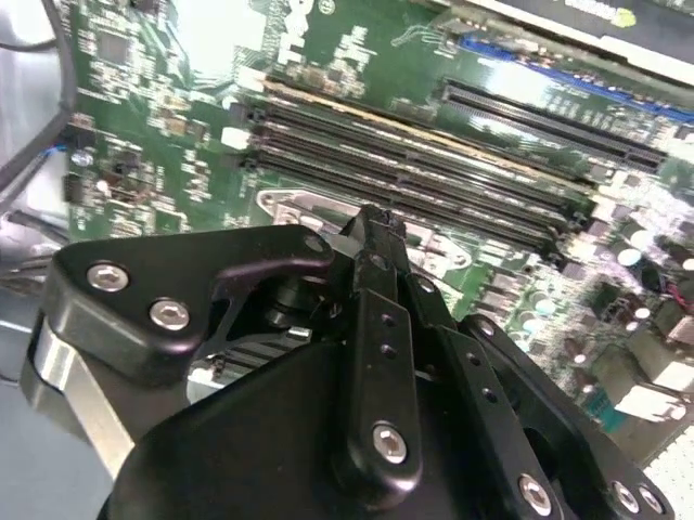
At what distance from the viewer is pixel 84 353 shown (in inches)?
2.66

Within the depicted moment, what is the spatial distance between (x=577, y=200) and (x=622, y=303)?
0.181ft

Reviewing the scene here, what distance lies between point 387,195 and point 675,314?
0.142 m

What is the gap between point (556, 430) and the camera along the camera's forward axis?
0.305 feet

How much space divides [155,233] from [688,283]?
251mm

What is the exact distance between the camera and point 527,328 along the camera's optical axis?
0.687 feet

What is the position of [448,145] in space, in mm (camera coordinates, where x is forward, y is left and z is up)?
(176, -42, 46)

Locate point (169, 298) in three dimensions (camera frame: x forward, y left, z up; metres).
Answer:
(0.072, 0.029, -0.007)

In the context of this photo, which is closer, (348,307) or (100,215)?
(348,307)

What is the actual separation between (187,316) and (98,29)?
15.9 centimetres

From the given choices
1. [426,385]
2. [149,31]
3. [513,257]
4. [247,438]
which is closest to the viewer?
[247,438]

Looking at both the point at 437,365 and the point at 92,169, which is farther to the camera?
the point at 92,169

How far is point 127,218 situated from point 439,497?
0.649 ft

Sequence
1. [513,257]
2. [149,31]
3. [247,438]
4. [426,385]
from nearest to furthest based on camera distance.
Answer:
[247,438] < [426,385] < [149,31] < [513,257]

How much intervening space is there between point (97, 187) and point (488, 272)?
0.626 feet

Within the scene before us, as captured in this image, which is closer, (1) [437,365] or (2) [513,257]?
(1) [437,365]

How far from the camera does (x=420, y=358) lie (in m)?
0.103

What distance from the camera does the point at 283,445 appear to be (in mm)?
63

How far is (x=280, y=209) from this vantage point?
195 millimetres

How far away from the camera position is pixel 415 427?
0.222ft

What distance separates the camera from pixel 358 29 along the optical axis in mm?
160

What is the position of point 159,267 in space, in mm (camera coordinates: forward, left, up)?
(77, 33, -2)

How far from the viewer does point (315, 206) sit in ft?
0.637
